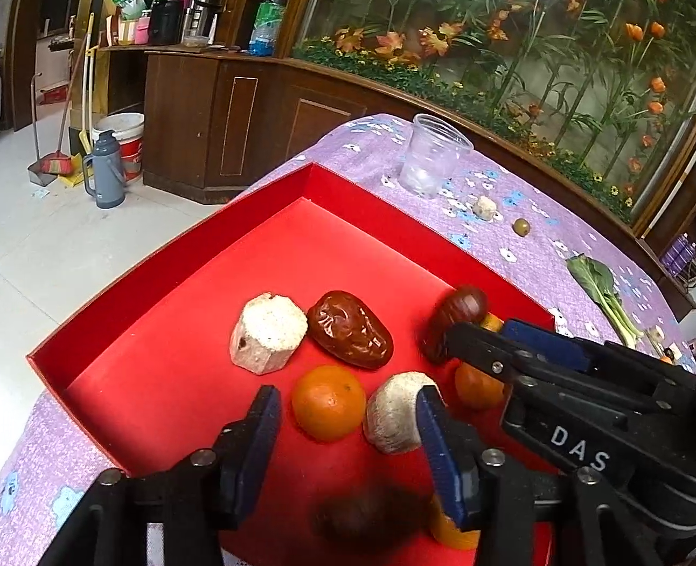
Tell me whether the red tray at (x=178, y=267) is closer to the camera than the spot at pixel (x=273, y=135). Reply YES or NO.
YES

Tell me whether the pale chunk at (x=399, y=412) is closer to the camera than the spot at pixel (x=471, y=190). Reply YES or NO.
YES

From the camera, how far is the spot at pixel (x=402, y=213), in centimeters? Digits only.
24.3

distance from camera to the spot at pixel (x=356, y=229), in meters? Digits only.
0.263

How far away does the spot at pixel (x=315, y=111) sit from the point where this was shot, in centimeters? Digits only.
124.5

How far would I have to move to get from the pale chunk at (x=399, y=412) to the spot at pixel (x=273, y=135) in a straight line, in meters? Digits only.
1.464

